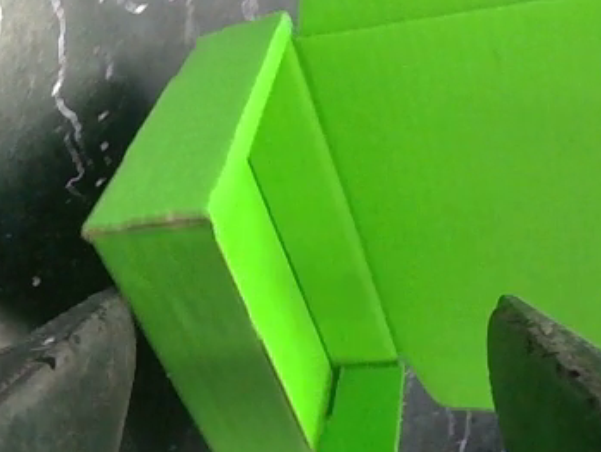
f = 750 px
**Can you tell me which is farther away, the spot at pixel 14,194 or the spot at pixel 462,249? Reply in plain English.**
That would be the spot at pixel 462,249.

**Say the depth of the spot at pixel 550,164. Reply in plain English.**
The spot at pixel 550,164 sits about 182mm away.

**Depth estimate for the spot at pixel 340,126, please. Reply in plain English.**
It's about 193mm away.

**distance camera the spot at pixel 352,128
Reply in plain English.**
Approximately 192mm.

**Checking: how far is the spot at pixel 114,33 from my camera right now? Reply in plain English.**
Roughly 191mm.

**How far is the spot at pixel 272,323 from me, looking through this camera? Reply in plain English.**
Its depth is about 212mm.

**How far do you reckon the spot at pixel 352,128 is from the spot at pixel 340,126? Reply in plain English.**
Looks like 3mm.

**What is the true 3D distance from the spot at pixel 14,194 to the spot at pixel 114,33? Reply in plain English.**
Straight line: 48mm.

